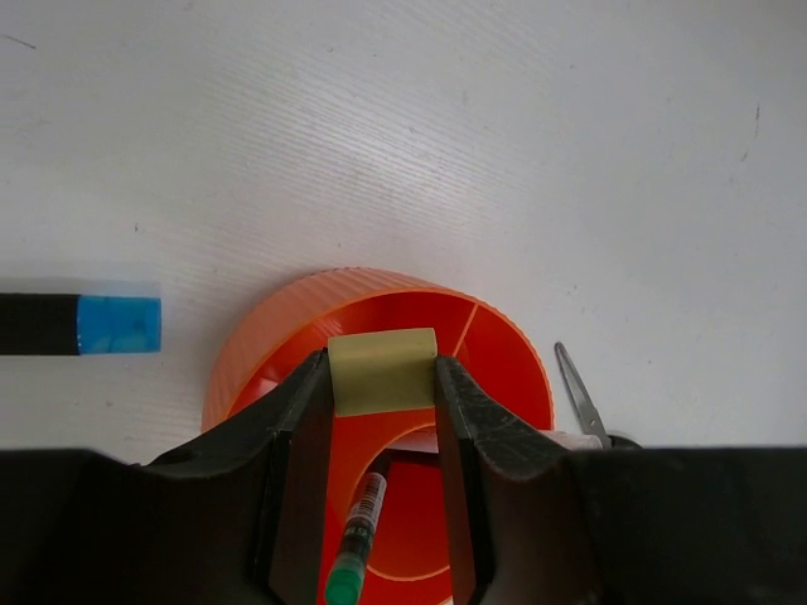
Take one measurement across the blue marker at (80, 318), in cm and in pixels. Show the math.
True size: about 2.6 cm
Endpoints: (80, 295), (80, 354)
Apparent size = 354 - 295 = 59 px
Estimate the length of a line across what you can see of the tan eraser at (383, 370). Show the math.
True size: about 2.4 cm
Endpoints: (380, 331), (388, 411)
Apparent size = sqrt((388 - 380)^2 + (411 - 331)^2) = 80 px
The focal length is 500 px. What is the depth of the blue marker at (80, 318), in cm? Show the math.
Distance = focal length * true size / apparent size = 500 * 2.6 / 59 = 22.0 cm
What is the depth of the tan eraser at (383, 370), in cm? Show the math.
Distance = focal length * true size / apparent size = 500 * 2.4 / 80 = 15.0 cm
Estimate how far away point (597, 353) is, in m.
0.355
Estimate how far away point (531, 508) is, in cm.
4.7
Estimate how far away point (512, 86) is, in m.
0.288
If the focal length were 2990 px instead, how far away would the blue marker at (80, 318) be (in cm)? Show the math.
Distance = focal length * true size / apparent size = 2990 * 2.6 / 59 = 131.8 cm
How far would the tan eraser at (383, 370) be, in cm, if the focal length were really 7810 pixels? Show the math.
Distance = focal length * true size / apparent size = 7810 * 2.4 / 80 = 234.3 cm
